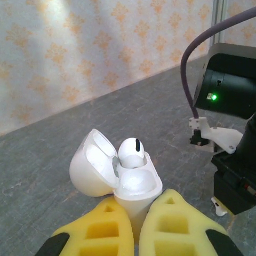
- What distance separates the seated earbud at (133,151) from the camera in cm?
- 11.3cm
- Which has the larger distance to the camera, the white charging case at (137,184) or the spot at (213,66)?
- the spot at (213,66)
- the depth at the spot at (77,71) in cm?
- 62.6cm
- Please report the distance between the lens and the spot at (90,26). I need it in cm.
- 59.1cm
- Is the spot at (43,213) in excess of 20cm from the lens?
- yes
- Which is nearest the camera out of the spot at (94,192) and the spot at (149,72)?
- the spot at (94,192)
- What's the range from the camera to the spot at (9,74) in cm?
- 53.8cm
